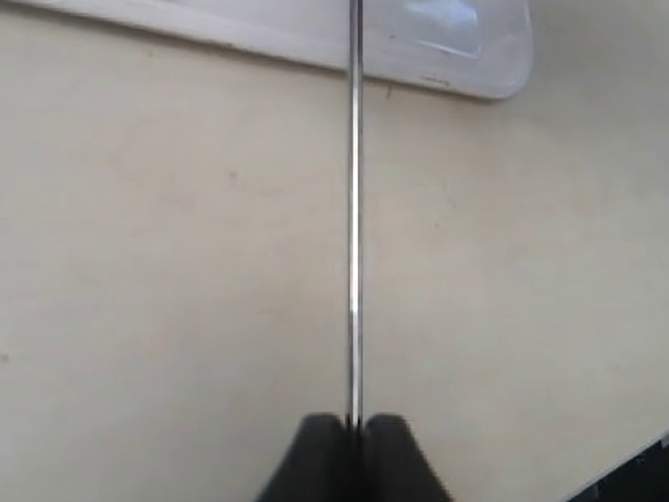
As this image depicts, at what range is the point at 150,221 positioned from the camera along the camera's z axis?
0.674ft

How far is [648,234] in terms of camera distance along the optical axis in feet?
1.317

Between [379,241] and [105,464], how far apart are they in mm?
116

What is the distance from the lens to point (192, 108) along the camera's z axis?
22.0cm

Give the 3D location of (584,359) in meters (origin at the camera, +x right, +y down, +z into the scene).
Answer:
(0.107, 0.046, 0.339)

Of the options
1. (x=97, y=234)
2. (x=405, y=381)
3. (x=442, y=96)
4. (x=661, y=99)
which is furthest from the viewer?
(x=661, y=99)

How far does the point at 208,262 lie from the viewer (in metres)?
0.215

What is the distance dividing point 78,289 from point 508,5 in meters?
0.230

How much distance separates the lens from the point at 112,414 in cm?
18.9

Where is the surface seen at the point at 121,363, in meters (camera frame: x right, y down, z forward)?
(-0.052, 0.027, 0.193)

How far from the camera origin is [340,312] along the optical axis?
0.806 ft

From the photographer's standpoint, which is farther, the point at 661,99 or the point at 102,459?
the point at 661,99

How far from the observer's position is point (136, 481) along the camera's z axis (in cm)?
19.0

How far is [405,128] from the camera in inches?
11.09

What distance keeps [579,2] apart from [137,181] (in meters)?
0.273

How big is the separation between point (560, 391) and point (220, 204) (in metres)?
0.175

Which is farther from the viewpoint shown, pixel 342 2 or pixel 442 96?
pixel 442 96

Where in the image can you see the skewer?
(353, 199)
